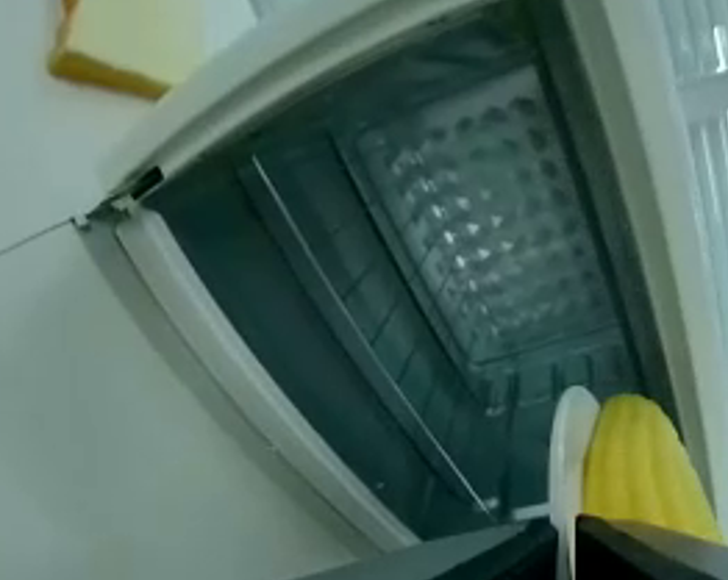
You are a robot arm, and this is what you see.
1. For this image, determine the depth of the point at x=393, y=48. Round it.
0.15 meters
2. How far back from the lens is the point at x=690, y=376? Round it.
0.15 meters
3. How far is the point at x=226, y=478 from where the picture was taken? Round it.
0.25 meters
